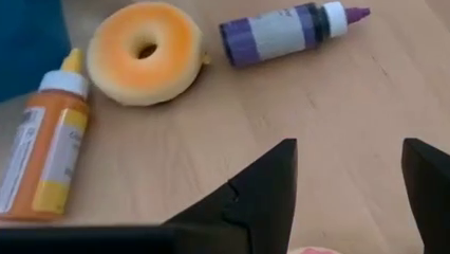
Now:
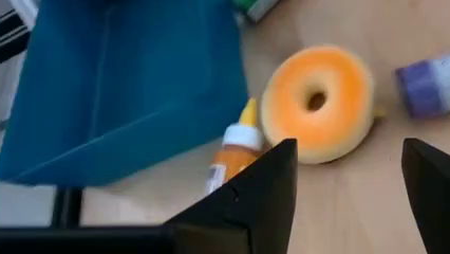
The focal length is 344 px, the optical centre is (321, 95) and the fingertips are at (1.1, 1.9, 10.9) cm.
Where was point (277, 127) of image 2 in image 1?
[106, 74]
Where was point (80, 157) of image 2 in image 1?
out of view
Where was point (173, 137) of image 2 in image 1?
out of view
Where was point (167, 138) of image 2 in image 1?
out of view
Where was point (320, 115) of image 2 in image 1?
[151, 63]
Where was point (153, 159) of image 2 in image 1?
out of view
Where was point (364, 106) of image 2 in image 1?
[191, 53]
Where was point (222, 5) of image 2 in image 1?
out of view
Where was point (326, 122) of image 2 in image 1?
[157, 69]
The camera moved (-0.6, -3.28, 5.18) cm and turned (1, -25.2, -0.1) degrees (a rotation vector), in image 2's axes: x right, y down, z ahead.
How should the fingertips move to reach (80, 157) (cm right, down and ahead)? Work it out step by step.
Match in image 1: out of view, so can't triangulate
Depth ≈ 24.1 cm
Right of the camera ≈ -17.1 cm
Down from the camera ≈ 4.4 cm
From the fingertips = (right, down, depth) − fingertips = (-17.1, 4.4, 24.1) − (1.1, 1.9, 10.9) = (-18.2, 2.5, 13.2) cm
Between the fingers? no
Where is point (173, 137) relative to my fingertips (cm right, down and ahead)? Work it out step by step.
Match in image 1: out of view, so can't triangulate
Depth ≈ 25.6 cm
Right of the camera = (x − centre x) × depth / focal length = (173 − 321) × 25.6 / 344 = -11.0 cm
Down from the camera = (y − centre y) × depth / focal length = (137 − 95) × 25.6 / 344 = 3.1 cm
From the fingertips = (right, down, depth) − fingertips = (-11.0, 3.1, 25.6) − (1.1, 1.9, 10.9) = (-12.1, 1.2, 14.7) cm
Between the fingers? no
